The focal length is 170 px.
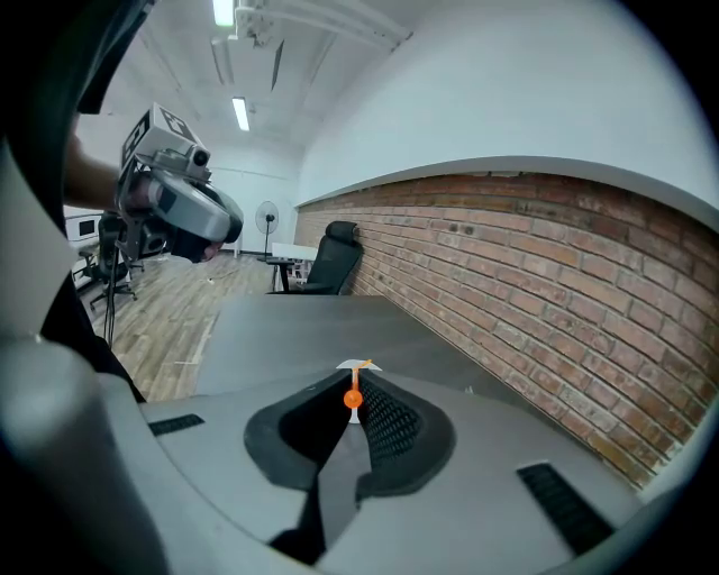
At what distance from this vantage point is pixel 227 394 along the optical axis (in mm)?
245

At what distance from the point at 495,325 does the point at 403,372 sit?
357mm

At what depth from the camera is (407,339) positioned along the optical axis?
59.9 centimetres

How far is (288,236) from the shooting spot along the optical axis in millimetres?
3940

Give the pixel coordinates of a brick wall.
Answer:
[539, 281]

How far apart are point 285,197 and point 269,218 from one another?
0.657m

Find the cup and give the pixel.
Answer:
(356, 368)

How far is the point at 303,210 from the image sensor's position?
330.9cm

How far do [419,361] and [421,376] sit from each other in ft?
0.227

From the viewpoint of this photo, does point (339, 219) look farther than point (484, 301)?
Yes

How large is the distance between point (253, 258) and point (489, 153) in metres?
4.460

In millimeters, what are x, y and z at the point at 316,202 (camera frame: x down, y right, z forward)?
(-1335, -689, 2486)

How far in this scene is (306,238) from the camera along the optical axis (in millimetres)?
2841

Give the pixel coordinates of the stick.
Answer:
(353, 396)

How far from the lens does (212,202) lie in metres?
0.103

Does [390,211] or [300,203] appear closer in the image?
[390,211]

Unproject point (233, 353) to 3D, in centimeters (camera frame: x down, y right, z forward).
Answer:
(16.5, -31.6, 35.1)

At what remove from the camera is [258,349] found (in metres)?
0.392

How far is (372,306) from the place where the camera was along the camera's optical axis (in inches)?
32.63

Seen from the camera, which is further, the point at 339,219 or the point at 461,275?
the point at 339,219
